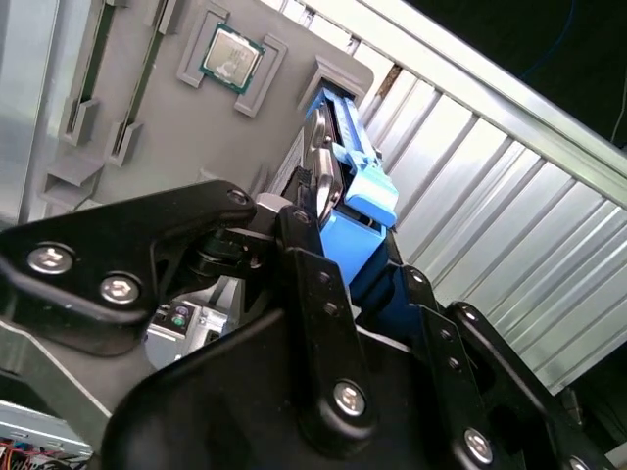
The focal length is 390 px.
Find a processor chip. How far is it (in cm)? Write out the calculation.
Position in the image: (231, 59)
Endpoints: (209, 46), (255, 70)
Size in pixels = √((255 − 209)² + (70 − 46)²) = 52 px
True size ≈ 3.6 cm
Depth = focal length × true size / size in pixels = 390 × 3.6 / 52 = 27.0 cm
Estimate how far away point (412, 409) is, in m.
0.08
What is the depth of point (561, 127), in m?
0.33
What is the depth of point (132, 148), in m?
0.32
